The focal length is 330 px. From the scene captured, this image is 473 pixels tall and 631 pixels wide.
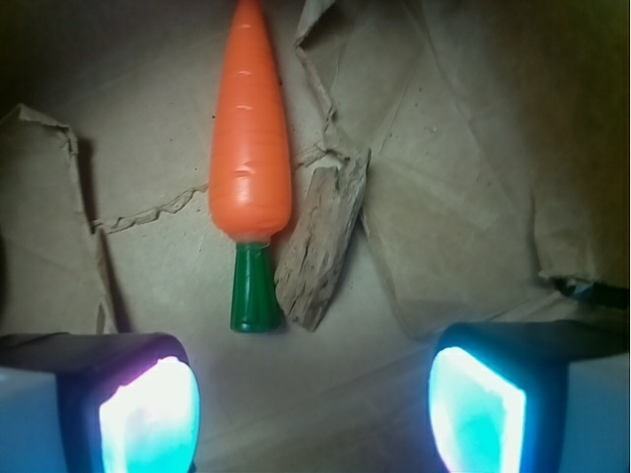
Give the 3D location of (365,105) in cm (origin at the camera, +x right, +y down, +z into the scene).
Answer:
(2.5, -5.1, 12.1)

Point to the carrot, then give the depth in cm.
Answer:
(250,127), 10.7 cm

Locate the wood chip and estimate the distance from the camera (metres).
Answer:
(321, 245), 0.108 metres

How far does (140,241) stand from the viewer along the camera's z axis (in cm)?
12.1

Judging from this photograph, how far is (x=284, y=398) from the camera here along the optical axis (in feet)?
0.384

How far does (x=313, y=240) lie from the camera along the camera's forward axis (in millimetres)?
109

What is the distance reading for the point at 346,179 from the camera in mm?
110

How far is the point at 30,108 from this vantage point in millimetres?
122

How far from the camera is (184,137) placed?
0.123 m

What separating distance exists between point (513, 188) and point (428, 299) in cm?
5.3

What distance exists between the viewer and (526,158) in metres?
0.116

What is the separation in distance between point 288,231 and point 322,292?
2.5cm

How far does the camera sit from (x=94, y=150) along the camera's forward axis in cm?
12.2

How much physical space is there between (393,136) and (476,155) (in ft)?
0.107

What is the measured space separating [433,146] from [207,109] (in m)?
0.087

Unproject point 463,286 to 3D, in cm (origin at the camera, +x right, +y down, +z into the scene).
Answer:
(6.0, 1.6, 11.7)
